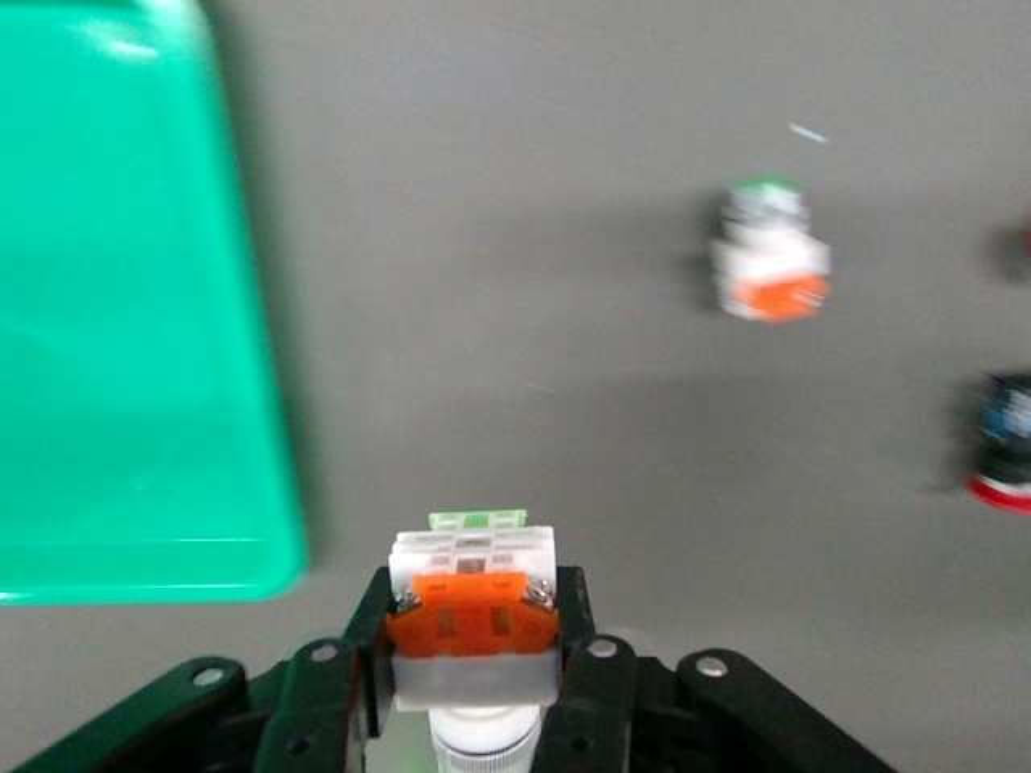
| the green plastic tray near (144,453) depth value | 14.1 in |
